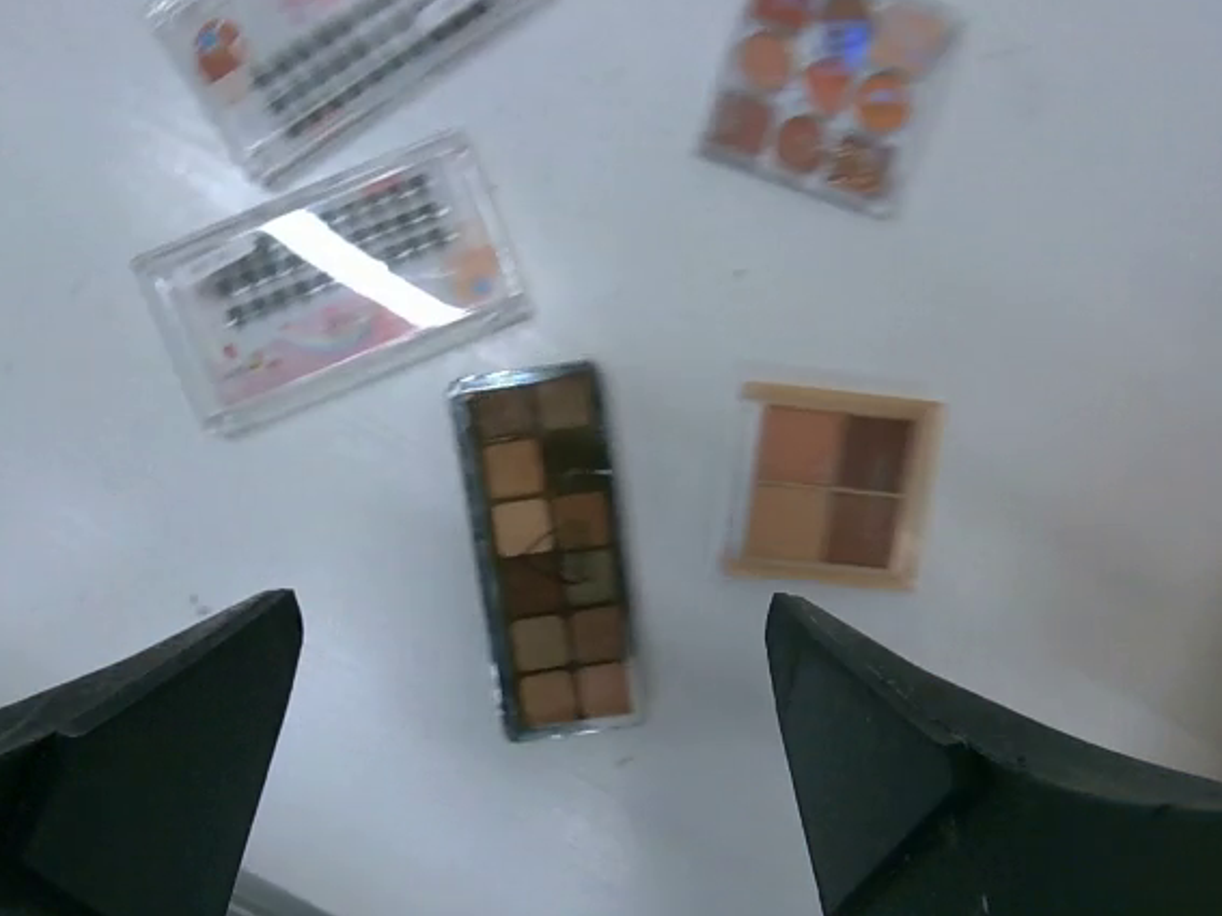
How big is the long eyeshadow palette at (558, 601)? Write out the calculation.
Physical size ≈ 13.1 cm
Endpoints: (523, 371), (579, 730)
Apparent size = √((579 - 523)² + (730 - 371)²) = 363 px
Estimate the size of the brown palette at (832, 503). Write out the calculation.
Physical size ≈ 6.7 cm
Endpoints: (825, 581), (844, 392)
Apparent size = √((844 - 825)² + (581 - 392)²) = 190 px
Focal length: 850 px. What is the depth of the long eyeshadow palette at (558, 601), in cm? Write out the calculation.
Distance from the camera = focal length · physical size / apparent size = 850 · 13.1 / 363 = 30.7 cm
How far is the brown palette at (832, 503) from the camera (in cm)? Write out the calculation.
Distance from the camera = focal length · physical size / apparent size = 850 · 6.7 / 190 = 30.0 cm
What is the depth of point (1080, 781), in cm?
6.8
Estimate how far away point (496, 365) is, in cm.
29.2
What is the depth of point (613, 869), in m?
0.319
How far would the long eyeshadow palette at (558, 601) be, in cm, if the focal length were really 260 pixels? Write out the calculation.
Distance from the camera = focal length · physical size / apparent size = 260 · 13.1 / 363 = 9.4 cm
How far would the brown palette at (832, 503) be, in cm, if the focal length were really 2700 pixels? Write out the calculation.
Distance from the camera = focal length · physical size / apparent size = 2700 · 6.7 / 190 = 95.2 cm
